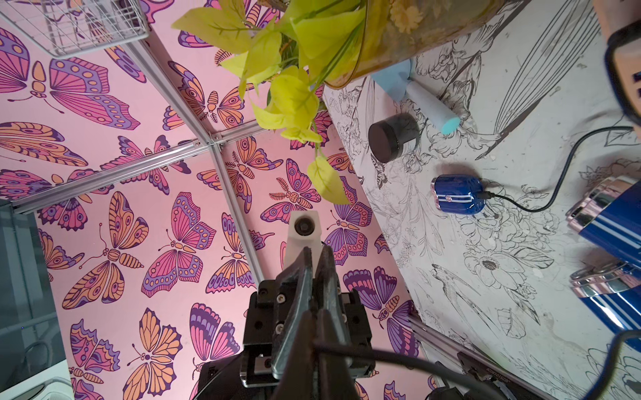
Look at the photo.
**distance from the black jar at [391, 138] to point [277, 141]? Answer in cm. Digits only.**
50.6

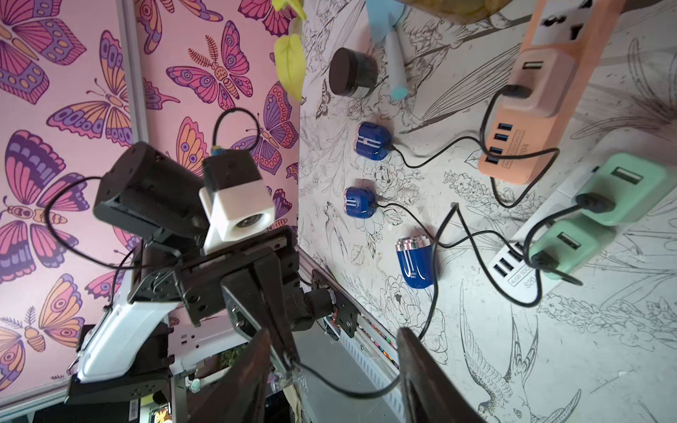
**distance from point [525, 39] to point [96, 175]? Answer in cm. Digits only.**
82.6

